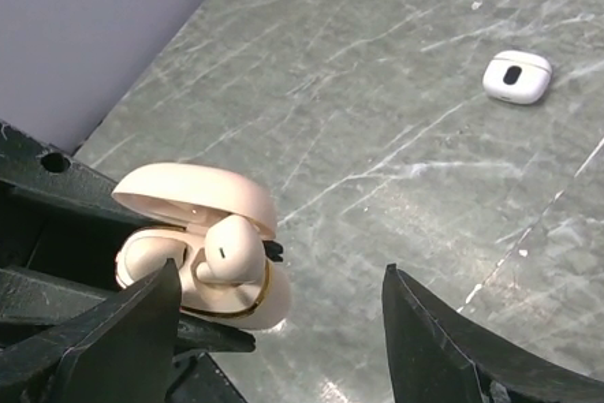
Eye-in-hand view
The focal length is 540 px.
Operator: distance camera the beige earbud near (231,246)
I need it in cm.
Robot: 13.4 cm
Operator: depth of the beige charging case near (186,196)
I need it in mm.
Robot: 145 mm
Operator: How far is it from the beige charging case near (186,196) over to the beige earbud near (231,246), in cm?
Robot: 2.2 cm
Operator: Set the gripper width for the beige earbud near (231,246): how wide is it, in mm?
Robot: 15 mm
